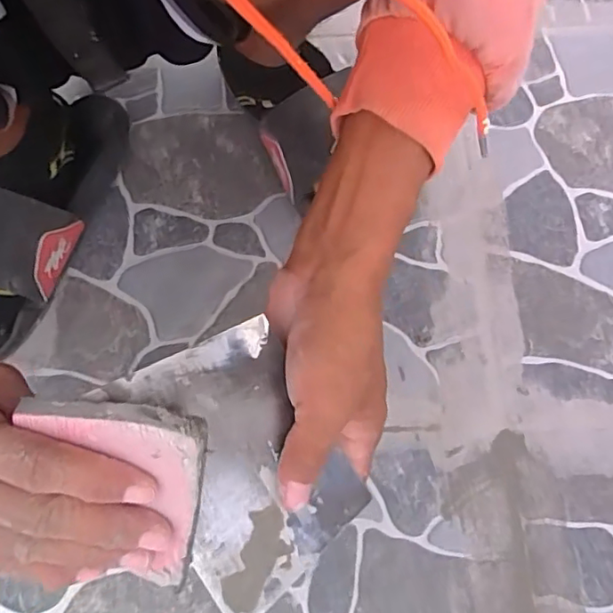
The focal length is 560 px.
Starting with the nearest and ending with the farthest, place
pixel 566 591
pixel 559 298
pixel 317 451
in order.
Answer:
pixel 317 451 → pixel 566 591 → pixel 559 298

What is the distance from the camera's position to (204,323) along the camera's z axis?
1.540ft

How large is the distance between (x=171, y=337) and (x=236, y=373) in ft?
0.686

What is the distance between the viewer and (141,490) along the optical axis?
9.59 inches

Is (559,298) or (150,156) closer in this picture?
(559,298)

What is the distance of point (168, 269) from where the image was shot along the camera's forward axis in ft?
1.597

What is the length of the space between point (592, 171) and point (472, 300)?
0.554ft

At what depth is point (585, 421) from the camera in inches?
17.11

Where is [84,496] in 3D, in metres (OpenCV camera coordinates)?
(-0.092, 0.078, 0.235)

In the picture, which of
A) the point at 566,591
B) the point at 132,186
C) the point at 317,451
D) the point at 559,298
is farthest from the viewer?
the point at 132,186

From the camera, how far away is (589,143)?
1.672 ft

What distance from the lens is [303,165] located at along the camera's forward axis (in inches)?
18.01

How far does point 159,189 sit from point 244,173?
0.079m

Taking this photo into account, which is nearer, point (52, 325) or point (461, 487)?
point (461, 487)

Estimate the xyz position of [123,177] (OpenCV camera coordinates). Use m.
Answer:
(-0.171, -0.120, 0.515)

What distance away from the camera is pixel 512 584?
40.4 centimetres

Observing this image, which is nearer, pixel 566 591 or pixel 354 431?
pixel 354 431

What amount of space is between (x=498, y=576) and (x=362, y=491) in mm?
175

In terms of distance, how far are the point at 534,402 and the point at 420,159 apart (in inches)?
9.83

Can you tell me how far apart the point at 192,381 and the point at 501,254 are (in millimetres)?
318

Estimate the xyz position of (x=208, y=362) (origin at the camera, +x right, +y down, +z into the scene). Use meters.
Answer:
(-0.046, 0.026, 0.265)

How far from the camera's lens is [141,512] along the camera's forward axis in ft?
0.817

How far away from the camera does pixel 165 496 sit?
0.824 feet
